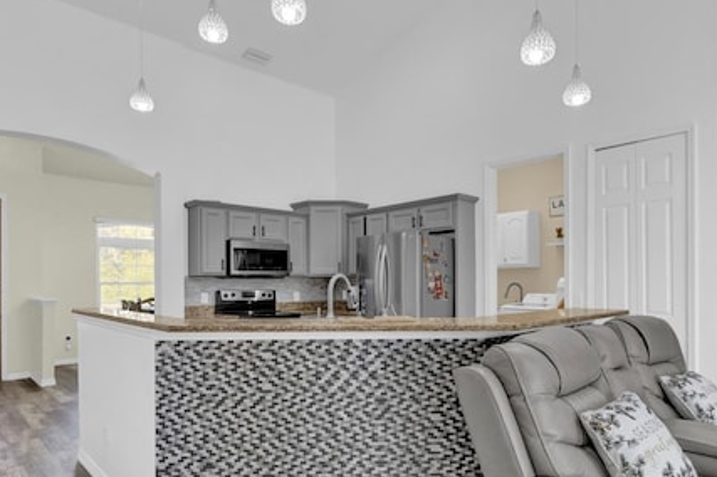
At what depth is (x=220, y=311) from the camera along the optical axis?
5.44m

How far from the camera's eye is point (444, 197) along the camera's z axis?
4.89 m

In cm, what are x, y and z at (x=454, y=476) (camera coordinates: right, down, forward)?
(44, 108, 220)

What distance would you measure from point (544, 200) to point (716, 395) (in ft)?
13.7

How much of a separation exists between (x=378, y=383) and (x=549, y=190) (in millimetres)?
4749

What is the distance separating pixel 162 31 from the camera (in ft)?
17.2

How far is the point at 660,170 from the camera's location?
362 cm

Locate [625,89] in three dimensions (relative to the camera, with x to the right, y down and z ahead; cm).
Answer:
(207, -114, 387)

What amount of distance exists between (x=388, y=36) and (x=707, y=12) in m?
3.19

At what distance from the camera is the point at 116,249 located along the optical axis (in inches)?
338

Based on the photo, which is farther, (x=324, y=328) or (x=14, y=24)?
(x=14, y=24)

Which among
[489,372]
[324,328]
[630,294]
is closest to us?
[489,372]

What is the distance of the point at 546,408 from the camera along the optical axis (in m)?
1.70

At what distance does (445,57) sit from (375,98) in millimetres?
1030

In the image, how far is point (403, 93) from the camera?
5.72 meters

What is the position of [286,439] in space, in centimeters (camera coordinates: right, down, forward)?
(-32, 92, 230)

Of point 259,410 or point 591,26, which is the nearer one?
point 259,410

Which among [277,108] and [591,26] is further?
[277,108]

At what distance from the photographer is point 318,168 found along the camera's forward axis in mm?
6397

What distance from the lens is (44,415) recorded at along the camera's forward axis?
4.93 metres

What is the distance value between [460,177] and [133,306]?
4510 mm

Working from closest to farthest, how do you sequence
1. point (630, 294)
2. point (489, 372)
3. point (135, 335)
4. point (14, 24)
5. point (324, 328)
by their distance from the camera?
point (489, 372)
point (324, 328)
point (135, 335)
point (630, 294)
point (14, 24)

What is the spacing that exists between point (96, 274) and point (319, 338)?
22.9 feet
